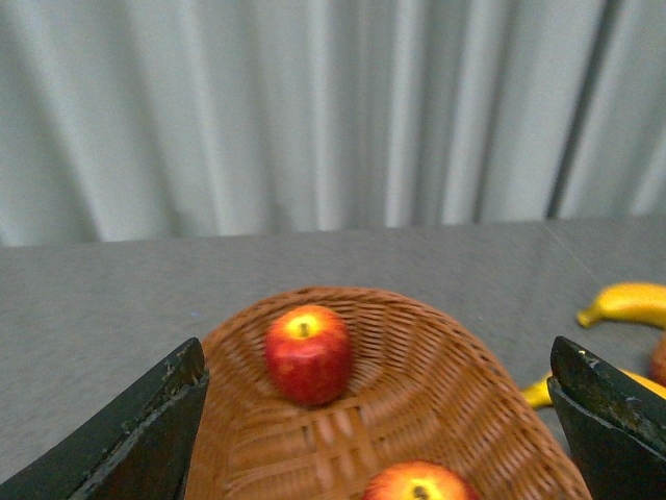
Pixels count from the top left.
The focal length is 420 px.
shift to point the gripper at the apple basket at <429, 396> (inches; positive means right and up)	(3, -8)
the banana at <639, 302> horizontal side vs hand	right
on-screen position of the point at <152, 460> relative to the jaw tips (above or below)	below
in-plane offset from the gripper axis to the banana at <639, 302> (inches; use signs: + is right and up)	(12, -7)
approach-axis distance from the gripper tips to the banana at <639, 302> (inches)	10
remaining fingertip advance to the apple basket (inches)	6
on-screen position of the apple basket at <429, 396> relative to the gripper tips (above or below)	below
